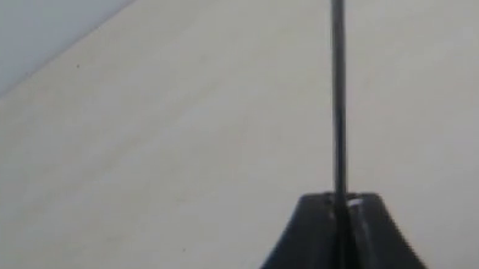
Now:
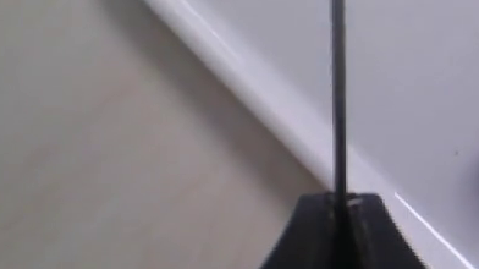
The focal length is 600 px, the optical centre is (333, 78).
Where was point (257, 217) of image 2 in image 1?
out of view
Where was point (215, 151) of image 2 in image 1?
out of view
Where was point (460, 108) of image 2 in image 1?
out of view
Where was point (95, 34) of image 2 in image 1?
out of view
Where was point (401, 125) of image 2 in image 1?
out of view
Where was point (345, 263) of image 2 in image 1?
on the gripper
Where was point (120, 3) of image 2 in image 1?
out of view
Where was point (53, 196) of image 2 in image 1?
out of view
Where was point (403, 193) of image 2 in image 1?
out of view
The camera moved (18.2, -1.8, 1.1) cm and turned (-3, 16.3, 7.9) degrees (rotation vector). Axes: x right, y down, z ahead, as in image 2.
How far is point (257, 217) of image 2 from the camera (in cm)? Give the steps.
In image 1: out of view, so can't triangulate
Estimated depth ≈ 22.6 cm
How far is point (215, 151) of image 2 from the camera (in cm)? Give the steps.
In image 1: out of view, so can't triangulate
Estimated depth ≈ 23.8 cm
